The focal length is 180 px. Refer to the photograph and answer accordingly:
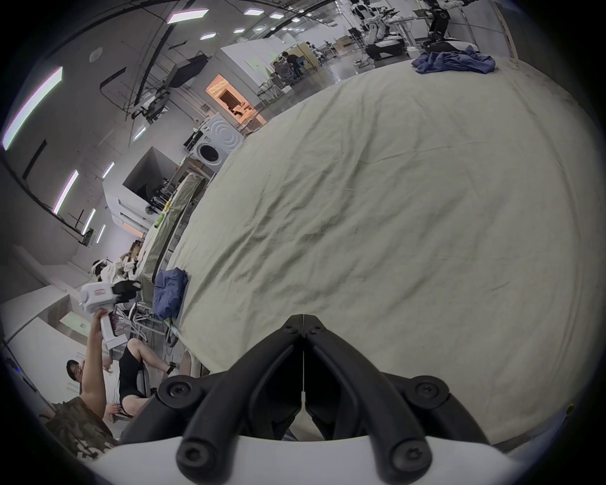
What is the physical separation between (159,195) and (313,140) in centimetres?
693.6

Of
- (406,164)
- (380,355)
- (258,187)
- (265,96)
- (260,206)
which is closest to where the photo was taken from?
(380,355)

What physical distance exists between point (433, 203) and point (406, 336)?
5.92 inches

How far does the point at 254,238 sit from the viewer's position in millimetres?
342

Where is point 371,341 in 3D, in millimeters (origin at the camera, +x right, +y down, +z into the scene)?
(67, 95, 150)

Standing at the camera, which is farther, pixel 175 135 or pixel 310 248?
pixel 175 135

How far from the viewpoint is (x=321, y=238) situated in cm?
24.7

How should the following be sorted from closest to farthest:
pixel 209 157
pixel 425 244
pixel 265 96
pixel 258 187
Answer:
1. pixel 425 244
2. pixel 258 187
3. pixel 209 157
4. pixel 265 96

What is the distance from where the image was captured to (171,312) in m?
0.429

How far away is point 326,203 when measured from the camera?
273 millimetres

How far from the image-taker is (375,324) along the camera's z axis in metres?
0.156

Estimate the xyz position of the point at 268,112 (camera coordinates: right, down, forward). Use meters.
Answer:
(-0.953, -3.655, 4.126)

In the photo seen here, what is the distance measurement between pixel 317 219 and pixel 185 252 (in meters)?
0.598

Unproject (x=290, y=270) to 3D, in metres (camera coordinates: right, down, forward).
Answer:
(-0.017, 0.039, 0.252)

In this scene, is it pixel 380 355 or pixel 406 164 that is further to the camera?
pixel 406 164

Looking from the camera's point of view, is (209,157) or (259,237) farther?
(209,157)

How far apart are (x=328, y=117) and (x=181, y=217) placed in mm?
1523

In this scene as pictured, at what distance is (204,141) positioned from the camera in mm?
2184

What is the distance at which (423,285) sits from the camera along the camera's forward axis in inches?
5.73

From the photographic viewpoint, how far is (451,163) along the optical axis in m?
0.173

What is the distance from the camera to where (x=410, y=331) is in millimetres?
134

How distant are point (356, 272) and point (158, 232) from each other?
63.68 inches

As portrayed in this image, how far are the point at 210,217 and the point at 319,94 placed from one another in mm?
763
